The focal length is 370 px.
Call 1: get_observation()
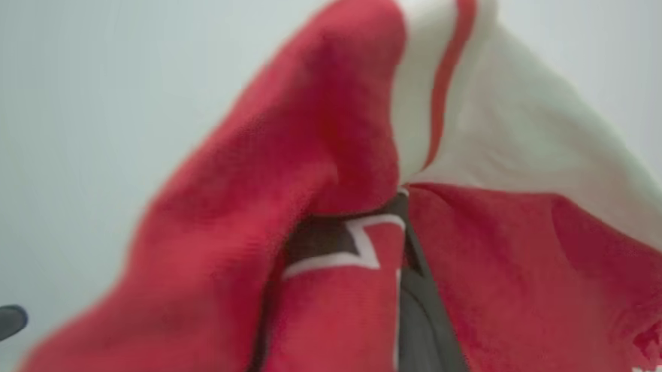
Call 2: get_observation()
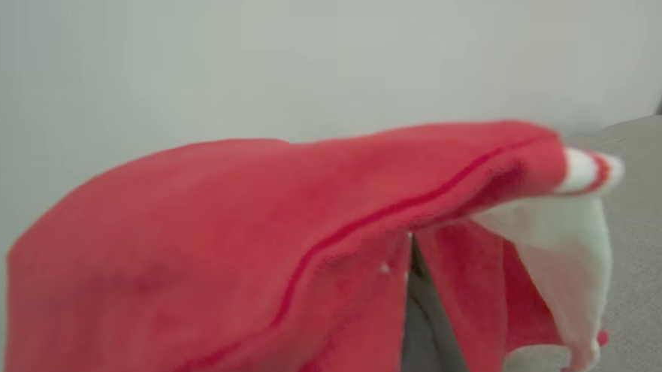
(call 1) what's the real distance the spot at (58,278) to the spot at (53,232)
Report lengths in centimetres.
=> Around 9.7 cm, point to point.
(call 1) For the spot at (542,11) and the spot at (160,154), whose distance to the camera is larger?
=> My answer is the spot at (160,154).
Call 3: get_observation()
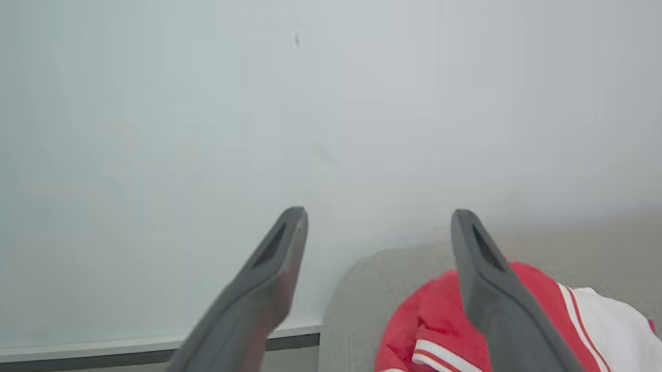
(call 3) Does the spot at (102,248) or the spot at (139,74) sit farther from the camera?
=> Looks like the spot at (102,248).
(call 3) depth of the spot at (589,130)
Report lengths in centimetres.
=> Roughly 50.2 cm from the viewpoint.
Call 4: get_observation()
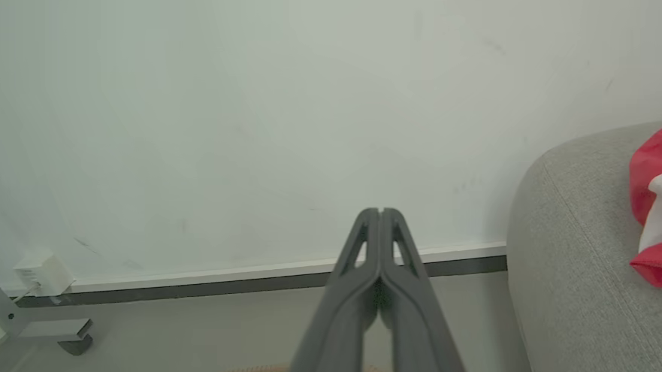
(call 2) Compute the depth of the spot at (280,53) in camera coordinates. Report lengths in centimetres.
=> Estimated at 39.6 cm.
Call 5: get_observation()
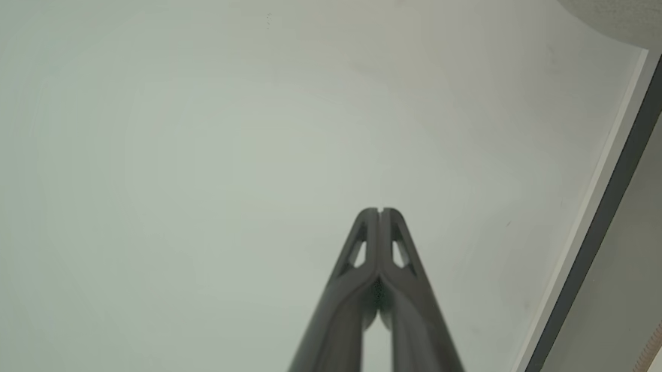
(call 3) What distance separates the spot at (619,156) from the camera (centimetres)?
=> It's 51.9 cm away.
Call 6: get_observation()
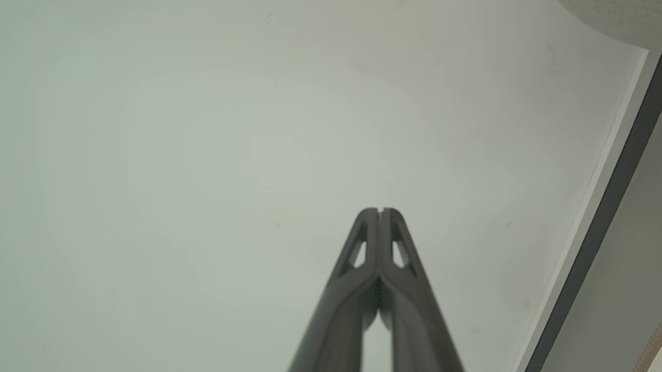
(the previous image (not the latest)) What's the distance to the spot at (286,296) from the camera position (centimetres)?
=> Looks like 71.7 cm.
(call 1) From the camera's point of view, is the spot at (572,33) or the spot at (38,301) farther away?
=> The more distant is the spot at (38,301).
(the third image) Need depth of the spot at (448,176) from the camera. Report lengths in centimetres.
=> Close to 56.2 cm.
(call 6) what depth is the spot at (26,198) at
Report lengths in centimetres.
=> Close to 65.5 cm.
